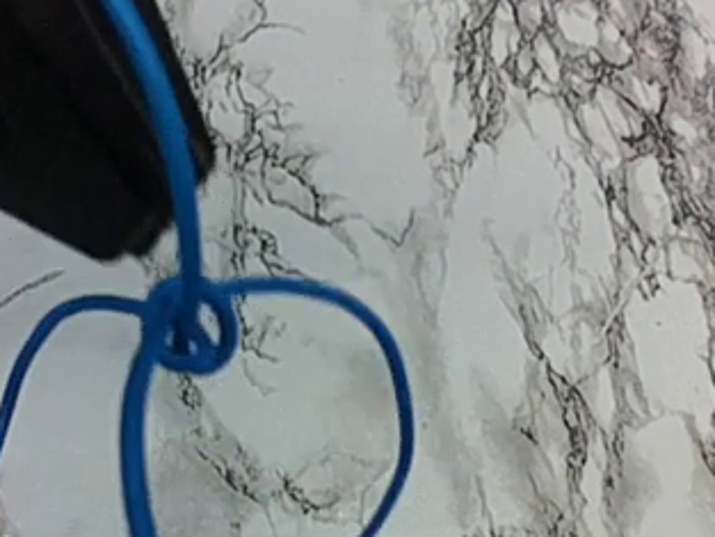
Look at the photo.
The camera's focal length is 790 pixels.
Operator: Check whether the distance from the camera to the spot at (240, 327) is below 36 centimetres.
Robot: yes
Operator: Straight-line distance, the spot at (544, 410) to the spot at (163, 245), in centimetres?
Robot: About 14.8 centimetres.
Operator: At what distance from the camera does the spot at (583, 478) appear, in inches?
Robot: 10.6 inches or so.
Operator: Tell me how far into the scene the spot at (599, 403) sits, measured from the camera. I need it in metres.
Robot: I'd estimate 0.282 metres.
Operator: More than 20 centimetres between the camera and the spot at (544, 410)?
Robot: yes
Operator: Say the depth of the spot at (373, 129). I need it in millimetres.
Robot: It's about 308 millimetres away.
